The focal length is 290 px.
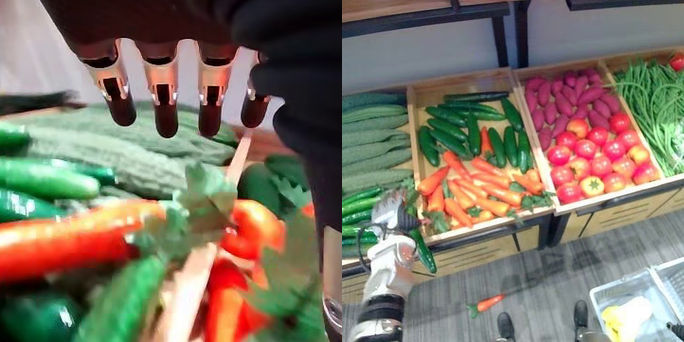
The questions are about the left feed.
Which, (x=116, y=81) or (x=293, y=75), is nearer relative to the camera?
(x=293, y=75)

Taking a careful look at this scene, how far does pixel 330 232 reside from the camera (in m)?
0.069

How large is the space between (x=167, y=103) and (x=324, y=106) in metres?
0.120

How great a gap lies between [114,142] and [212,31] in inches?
9.73

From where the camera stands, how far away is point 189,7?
2.87 inches

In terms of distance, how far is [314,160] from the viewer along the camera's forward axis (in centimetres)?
6.1

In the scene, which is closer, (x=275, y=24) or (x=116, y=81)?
(x=275, y=24)

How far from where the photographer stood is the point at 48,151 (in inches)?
12.14

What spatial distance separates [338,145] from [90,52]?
8.8 centimetres

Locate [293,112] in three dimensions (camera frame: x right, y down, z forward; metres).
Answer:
(0.026, -0.013, 0.061)

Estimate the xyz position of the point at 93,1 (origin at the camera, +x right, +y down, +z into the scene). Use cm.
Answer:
(-2.0, -4.3, 8.2)

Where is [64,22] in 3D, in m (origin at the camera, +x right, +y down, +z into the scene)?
(-0.031, -0.043, 0.092)

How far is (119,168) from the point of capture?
0.959 ft

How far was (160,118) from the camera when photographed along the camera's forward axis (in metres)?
0.174

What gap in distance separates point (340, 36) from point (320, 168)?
2.6cm

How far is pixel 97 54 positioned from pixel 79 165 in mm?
190

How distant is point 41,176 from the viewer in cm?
24.9

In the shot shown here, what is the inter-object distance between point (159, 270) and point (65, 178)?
135 millimetres

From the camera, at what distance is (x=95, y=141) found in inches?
12.56

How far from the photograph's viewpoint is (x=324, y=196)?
65mm

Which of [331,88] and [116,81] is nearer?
[331,88]

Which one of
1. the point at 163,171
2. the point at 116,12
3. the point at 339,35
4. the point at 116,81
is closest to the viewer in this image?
the point at 339,35

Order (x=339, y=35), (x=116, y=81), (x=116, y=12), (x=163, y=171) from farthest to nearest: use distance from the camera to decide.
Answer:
(x=163, y=171)
(x=116, y=81)
(x=116, y=12)
(x=339, y=35)
